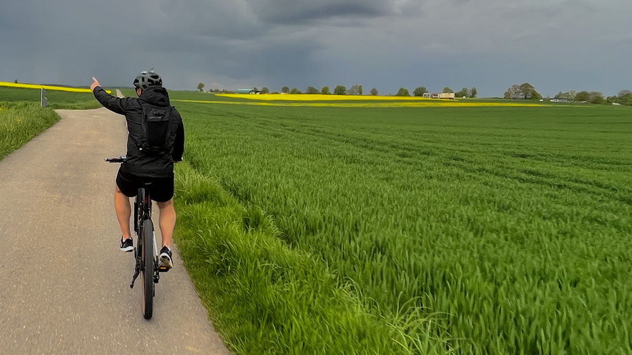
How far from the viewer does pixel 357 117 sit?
4594cm

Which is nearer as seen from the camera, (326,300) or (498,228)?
(326,300)

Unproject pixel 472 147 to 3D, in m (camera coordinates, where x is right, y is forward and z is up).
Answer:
(6.08, 22.04, 1.54)

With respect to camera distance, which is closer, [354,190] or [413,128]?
[354,190]

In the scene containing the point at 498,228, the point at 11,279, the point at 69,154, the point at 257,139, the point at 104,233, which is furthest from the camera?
the point at 257,139

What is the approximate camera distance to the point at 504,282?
4.93 meters

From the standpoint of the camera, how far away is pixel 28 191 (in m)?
6.77

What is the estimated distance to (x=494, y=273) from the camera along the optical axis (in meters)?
5.25

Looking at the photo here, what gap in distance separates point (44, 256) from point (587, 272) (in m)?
5.81

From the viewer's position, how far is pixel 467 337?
13.0 ft

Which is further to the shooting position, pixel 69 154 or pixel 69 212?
pixel 69 154

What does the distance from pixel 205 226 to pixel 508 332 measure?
3.17 meters

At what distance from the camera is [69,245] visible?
4.89 metres

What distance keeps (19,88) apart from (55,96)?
44.7 ft

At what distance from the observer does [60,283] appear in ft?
13.1

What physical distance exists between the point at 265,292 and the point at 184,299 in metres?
0.91

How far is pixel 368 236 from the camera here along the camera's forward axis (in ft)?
19.1

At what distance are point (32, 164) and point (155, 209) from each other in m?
4.31

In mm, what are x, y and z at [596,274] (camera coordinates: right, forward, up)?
(2624, 5785, -912)

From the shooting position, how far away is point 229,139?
16.3 meters

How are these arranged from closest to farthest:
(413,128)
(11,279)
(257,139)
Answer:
(11,279)
(257,139)
(413,128)

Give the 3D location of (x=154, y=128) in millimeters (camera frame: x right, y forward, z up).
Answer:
(-1595, 3973, 462)

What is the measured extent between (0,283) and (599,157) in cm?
2162
